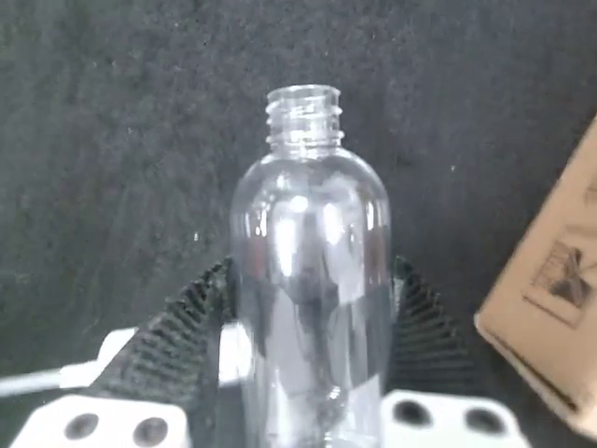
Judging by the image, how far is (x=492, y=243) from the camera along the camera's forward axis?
0.145m

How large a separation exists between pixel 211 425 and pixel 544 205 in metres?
0.123

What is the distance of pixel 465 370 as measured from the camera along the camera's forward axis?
87 mm

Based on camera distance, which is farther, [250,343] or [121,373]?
[250,343]

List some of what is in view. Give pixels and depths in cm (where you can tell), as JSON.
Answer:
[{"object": "clear bottle", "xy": [312, 271]}, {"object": "cardboard box", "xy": [555, 309], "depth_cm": 11.1}]

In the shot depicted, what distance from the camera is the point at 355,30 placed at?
130 mm

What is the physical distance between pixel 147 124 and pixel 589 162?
13.6 cm

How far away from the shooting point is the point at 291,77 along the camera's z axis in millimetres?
129

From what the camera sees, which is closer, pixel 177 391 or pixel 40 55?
pixel 177 391

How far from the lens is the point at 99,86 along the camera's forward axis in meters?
0.131

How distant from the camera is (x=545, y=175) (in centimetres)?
14.2

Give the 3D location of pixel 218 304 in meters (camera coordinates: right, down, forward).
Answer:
(-0.020, 0.022, 0.111)

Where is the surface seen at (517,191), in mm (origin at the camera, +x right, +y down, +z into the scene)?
(75, -9, 143)

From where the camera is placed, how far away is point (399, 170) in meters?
0.142

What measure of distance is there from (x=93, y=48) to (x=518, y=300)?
14.9 centimetres

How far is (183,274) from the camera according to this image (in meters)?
0.138

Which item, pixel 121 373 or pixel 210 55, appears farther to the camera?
pixel 210 55

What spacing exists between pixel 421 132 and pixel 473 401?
89 mm
